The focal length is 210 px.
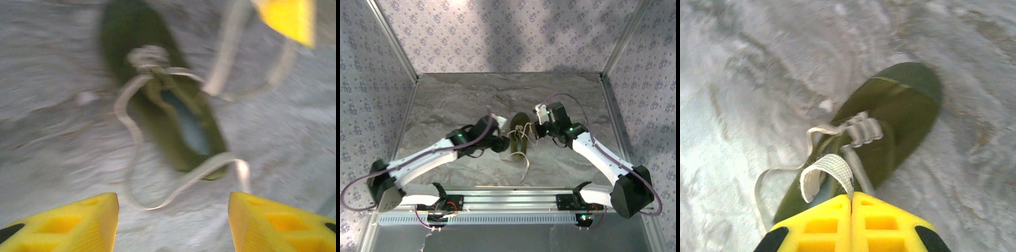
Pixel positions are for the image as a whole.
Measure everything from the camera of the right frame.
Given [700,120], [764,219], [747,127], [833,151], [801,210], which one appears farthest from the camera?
[700,120]

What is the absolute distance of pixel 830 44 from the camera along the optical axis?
0.329 m

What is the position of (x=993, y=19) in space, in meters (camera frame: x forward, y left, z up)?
(0.276, -0.197, 0.144)

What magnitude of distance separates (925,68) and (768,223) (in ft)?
0.891

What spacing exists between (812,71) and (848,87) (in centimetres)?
6.7

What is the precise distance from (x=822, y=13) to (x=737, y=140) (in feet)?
0.840

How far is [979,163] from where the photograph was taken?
0.737 feet

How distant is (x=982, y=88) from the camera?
0.250m

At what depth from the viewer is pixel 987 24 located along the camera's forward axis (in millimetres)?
276

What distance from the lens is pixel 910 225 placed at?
64mm

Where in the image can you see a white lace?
[829, 168]

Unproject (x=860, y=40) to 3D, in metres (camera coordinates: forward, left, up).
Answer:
(0.317, -0.018, 0.134)

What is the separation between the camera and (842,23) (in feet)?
1.106

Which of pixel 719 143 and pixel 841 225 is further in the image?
pixel 719 143

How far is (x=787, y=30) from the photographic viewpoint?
1.189 feet

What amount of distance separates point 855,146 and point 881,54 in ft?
0.545

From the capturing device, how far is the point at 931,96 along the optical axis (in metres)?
0.223

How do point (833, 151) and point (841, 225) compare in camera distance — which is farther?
point (833, 151)
